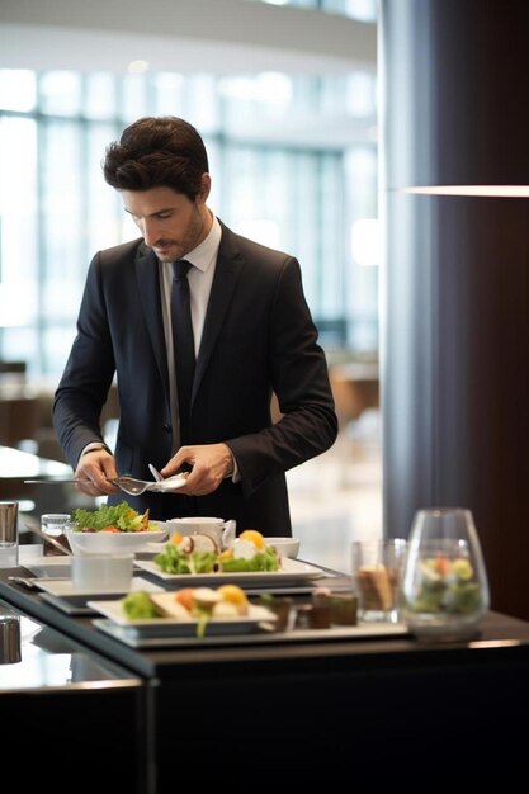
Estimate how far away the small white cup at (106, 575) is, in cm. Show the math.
Opposite edges: (71, 573), (133, 574)
Physical size ≈ 9.8 cm
Size in the image = √((133 - 71)² + (574 - 573)²) = 62 px
Focal length ≈ 1850 px
Distance from the camera = focal length × physical size / size in the image = 1850 × 9.8 / 62 = 292.4 cm
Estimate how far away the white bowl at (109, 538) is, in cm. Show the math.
Opposite edges: (67, 540), (166, 538)
Physical size ≈ 18.4 cm
Size in the image = √((166 - 67)² + (540 - 538)²) = 99 px
Distance from the camera = focal length × physical size / size in the image = 1850 × 18.4 / 99 = 343.8 cm
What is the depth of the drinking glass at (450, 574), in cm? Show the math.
Opposite edges: (445, 508), (445, 639)
Physical size ≈ 17.3 cm
Size in the image = 639 - 508 = 131 px
Distance from the camera = focal length × physical size / size in the image = 1850 × 17.3 / 131 = 244.3 cm
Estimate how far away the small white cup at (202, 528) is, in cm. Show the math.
Opposite edges: (166, 524), (235, 536)
Physical size ≈ 13.2 cm
Size in the image = √((235 - 166)² + (536 - 524)²) = 70 px
Distance from the camera = focal length × physical size / size in the image = 1850 × 13.2 / 70 = 348.9 cm
